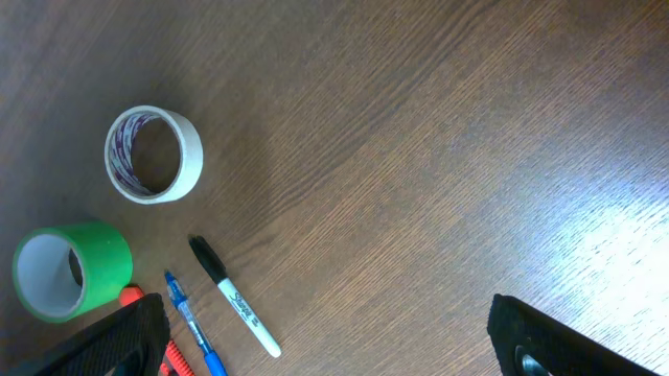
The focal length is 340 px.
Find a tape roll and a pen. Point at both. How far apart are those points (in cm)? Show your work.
Tape roll: at (129, 123), depth ≈ 32.2 cm
Pen: at (210, 261), depth ≈ 32.1 cm
Offset in the image plane ≈ 15.3 cm
Depth offset = 32.2 − 32.1 = 0.1 cm
Distance = √(offset in the image plane² + depth offset²) = √(15.3² + 0.1²) = 15.3 cm
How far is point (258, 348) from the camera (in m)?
0.321
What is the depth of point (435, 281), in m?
0.282
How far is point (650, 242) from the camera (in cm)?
24.6
